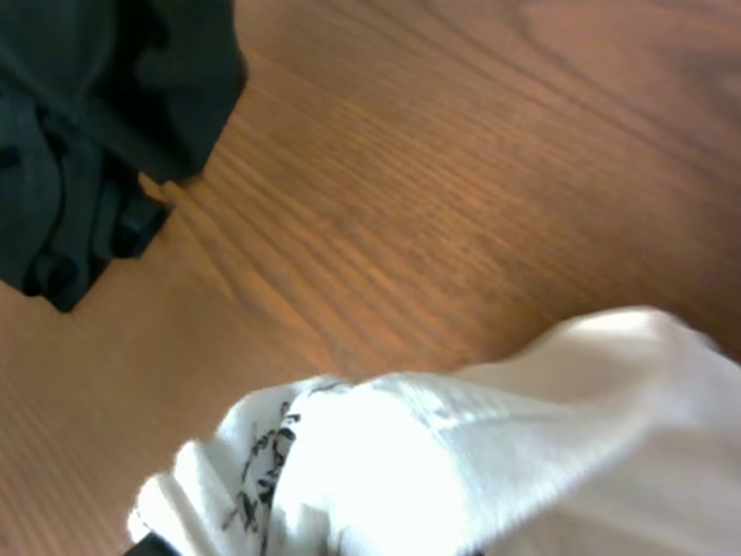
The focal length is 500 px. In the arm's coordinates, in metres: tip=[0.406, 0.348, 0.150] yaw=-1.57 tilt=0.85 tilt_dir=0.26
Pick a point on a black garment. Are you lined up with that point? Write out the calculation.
Black garment: pixel (5, 102)
Going straight down, the gripper lands at: (400, 472)
Gap right in the picture: about -0.235 m
Gap up in the picture: about 0.222 m
Picture right, in the arm's axes = (cos(yaw), sin(yaw)) = (cos(-1.57), sin(-1.57)) = (0.001, -1.000)
Picture up, in the arm's axes = (-sin(yaw), cos(yaw)) = (1.000, 0.001)
Move = gap right * picture right + gap up * picture up = -0.235 * (0.001, -1.000) + 0.222 * (1.000, 0.001) = (0.222, 0.235) m
New position = tip + move = (0.406, 0.348) + (0.222, 0.235) = (0.628, 0.583) m
Distance to move = sqrt(0.222^2 + 0.235^2) = 0.323 m
Lined up (within 0.02 m)? 0.323 >= 0.02, so no
